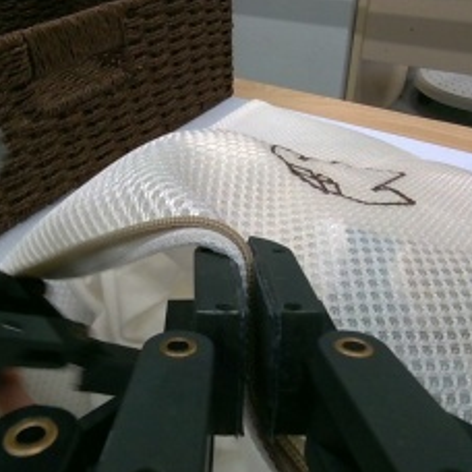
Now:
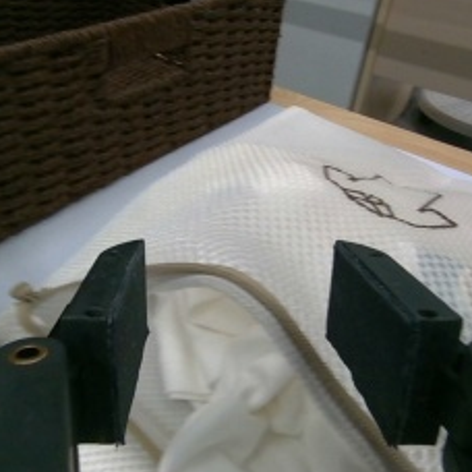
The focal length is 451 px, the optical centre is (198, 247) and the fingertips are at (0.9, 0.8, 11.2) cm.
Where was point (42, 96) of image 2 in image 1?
out of view
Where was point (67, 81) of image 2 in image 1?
out of view
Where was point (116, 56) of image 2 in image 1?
[40, 64]
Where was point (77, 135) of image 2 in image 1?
[10, 151]
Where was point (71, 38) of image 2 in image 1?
out of view
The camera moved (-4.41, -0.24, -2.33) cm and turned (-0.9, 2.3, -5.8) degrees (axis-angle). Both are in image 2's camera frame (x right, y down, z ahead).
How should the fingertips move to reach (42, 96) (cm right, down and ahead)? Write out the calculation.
Match in image 1: out of view, so can't triangulate
Depth ≈ 27.5 cm
Right of the camera = (x - centre x) * depth / focal length = (42 - 198) * 27.5 / 451 = -9.5 cm
Down from the camera = (y - centre y) * depth / focal length = (96 - 247) * 27.5 / 451 = -9.2 cm
Offset = (right, down, depth) - fingertips = (-9.5, -9.2, 27.5) - (0.9, 0.8, 11.2) = (-10.4, -10.0, 16.3) cm
Between the fingers? no
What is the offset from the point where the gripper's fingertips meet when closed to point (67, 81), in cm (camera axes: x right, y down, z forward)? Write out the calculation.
Match in image 1: out of view, so can't triangulate
Depth ≈ 28.4 cm
Right of the camera = (x - centre x) * depth / focal length = (67 - 198) * 28.4 / 451 = -8.2 cm
Down from the camera = (y - centre y) * depth / focal length = (81 - 247) * 28.4 / 451 = -10.5 cm
Offset = (right, down, depth) - fingertips = (-8.2, -10.5, 28.4) - (0.9, 0.8, 11.2) = (-9.1, -11.3, 17.2) cm
Between the fingers? no
